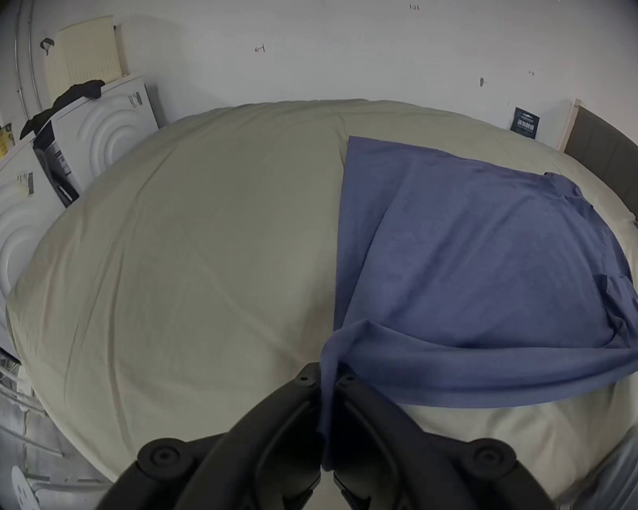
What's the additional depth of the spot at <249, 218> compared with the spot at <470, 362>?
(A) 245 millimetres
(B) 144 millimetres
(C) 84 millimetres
B
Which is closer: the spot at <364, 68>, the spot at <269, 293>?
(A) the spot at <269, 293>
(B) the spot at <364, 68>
A
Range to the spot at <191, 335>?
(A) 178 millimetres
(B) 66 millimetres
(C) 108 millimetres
A
